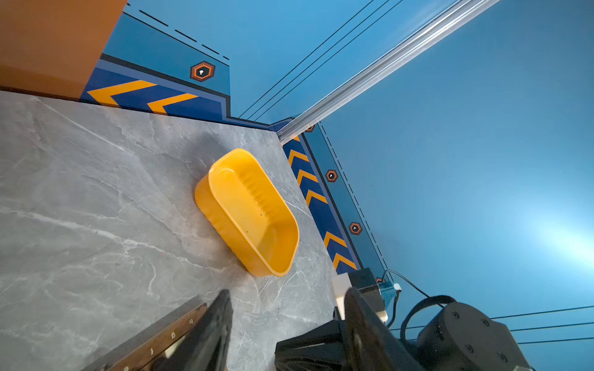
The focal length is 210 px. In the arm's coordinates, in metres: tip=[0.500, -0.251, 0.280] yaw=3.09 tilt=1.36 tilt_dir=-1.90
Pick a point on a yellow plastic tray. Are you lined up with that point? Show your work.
Yellow plastic tray: pixel (240, 201)
Going straight down, the gripper lands at: (84, 355)
Error right in the picture ≈ 0.143 m
Error up in the picture ≈ 0.270 m
Picture right, in the arm's axes = (cos(yaw), sin(yaw)) = (cos(3.09), sin(3.09)) = (-0.999, 0.052)
Picture up, in the arm's axes = (-sin(yaw), cos(yaw)) = (-0.052, -0.999)
Move = error right * picture right + error up * picture up = 0.143 * (-0.999, 0.052) + 0.270 * (-0.052, -0.999) = (-0.157, -0.262) m
New position = tip + move = (0.500, -0.251) + (-0.157, -0.262) = (0.343, -0.513) m
Length of the move = sqrt((-0.157)^2 + (-0.262)^2) = 0.305 m
Lined up (within 0.02 m)? 0.305 >= 0.02, so no
